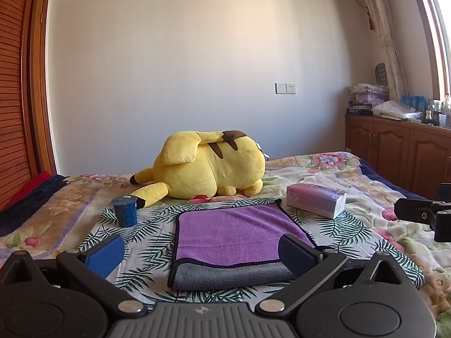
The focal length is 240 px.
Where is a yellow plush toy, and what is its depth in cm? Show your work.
Position in the image: (210, 167)
Edge pixels: (193, 131), (200, 195)
Apparent size = sqrt((200 - 193)^2 + (195 - 131)^2) = 64 px
True size: about 21.8 cm
Distance = focal length * true size / apparent size = 240 * 21.8 / 64 = 81.8 cm
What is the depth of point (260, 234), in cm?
49.8
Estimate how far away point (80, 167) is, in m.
1.811
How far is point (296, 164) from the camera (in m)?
1.067
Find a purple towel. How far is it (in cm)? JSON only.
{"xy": [236, 234], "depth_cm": 50.8}
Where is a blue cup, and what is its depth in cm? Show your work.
Position in the image: (125, 212)
Edge pixels: (124, 196), (126, 227)
Apparent size = sqrt((126 - 124)^2 + (227 - 196)^2) = 31 px
True size: about 7.8 cm
Distance = focal length * true size / apparent size = 240 * 7.8 / 31 = 60.4 cm
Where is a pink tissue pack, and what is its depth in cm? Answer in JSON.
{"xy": [317, 199], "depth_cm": 56.6}
